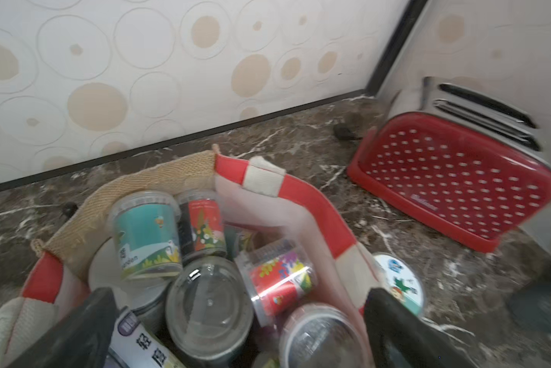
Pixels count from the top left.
With the gripper held still, toward which side of the image should the red-label jar located at x=203, y=224 be moved to come in line with it? Answer in JSON.
Answer: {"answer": "right"}
are my fingertips right of the teal-label jar located at x=146, y=237? Answer in JSON.
Answer: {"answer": true}
